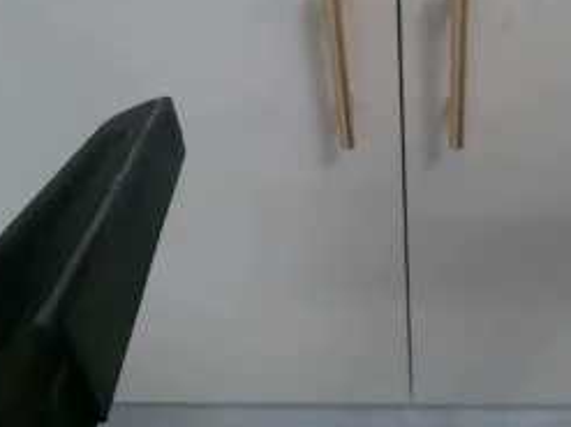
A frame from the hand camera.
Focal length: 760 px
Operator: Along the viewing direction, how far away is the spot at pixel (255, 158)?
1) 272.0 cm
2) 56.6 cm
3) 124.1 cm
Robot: 2
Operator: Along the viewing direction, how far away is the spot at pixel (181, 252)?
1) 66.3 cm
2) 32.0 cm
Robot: 1
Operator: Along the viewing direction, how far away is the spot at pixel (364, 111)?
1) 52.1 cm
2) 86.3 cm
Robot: 1
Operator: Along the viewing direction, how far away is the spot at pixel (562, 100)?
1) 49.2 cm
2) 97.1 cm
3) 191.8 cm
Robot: 1
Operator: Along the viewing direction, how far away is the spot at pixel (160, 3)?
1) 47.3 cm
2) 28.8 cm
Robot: 1
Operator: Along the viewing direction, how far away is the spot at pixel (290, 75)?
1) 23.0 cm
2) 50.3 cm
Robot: 2
